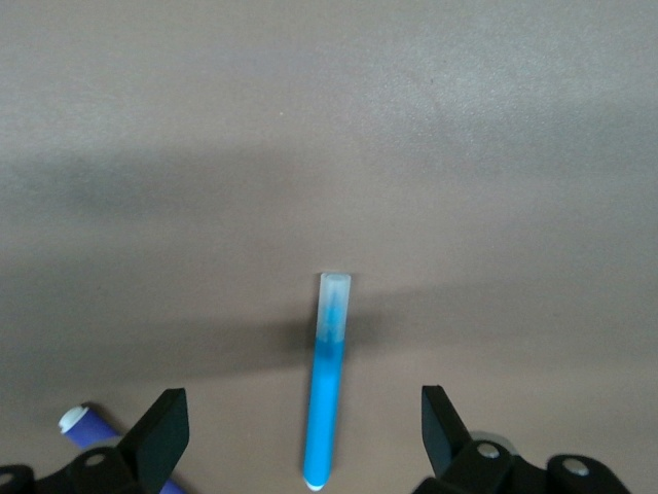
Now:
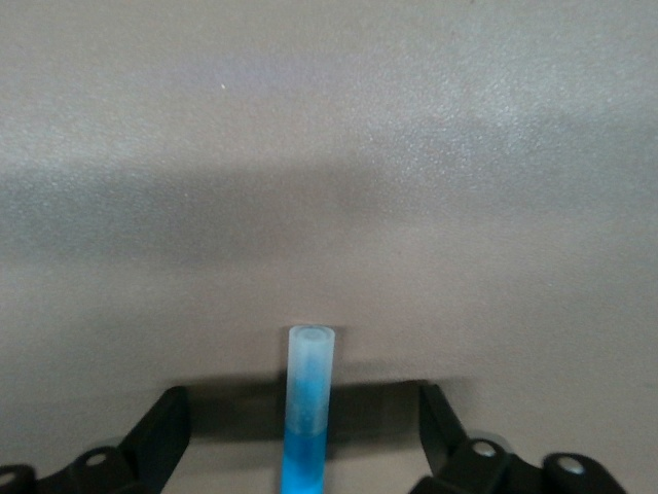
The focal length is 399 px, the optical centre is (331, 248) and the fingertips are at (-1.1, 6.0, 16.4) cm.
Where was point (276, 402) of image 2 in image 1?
[307, 323]
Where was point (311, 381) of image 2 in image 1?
[336, 308]
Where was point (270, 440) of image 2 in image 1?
[302, 348]
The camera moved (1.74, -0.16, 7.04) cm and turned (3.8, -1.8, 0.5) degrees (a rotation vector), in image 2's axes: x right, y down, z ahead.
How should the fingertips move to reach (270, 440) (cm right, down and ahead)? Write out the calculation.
Match in image 1: (302, 348)
Lens distortion: small
Corrected for the turn = (302, 348) rotated by (-3.8, 1.8, -0.5) degrees = (315, 377)
Shift in y = 377 - 440 = -63 px
Pixels from centre = 377 - 248 = 129 px
Depth = (focal length * move down - pixels from centre * move ahead) / shift = (399 * (-0.16) - 129 * 7.04) / (-63) = (-63.84 - 908.16) / (-63) = -972 / (-63) = 15.4 cm
Right of the camera = (x - centre x) * depth / focal length = (270 - 331) * 15.4 / 399 = -2.4 cm
Down from the camera = (y - centre y) * depth / focal length = (440 - 248) * 15.4 / 399 = 7.4 cm
Offset = (right, down, depth) - fingertips = (-2.4, 7.4, 15.4) - (-1.1, 6.0, 16.4) = (-1.3, 1.4, -1.0) cm
Between the fingers? maybe
